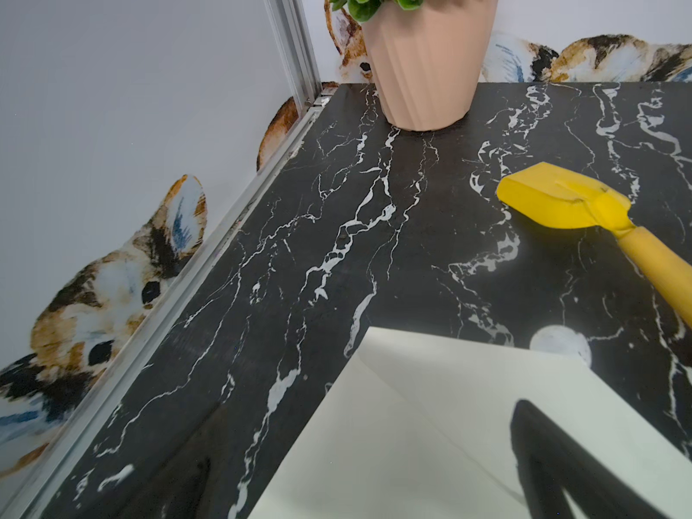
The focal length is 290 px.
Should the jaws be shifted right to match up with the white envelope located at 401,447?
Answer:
Yep
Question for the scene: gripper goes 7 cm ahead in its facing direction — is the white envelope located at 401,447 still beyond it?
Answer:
Nope
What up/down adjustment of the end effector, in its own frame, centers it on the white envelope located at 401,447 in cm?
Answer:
Down by 7.3 cm
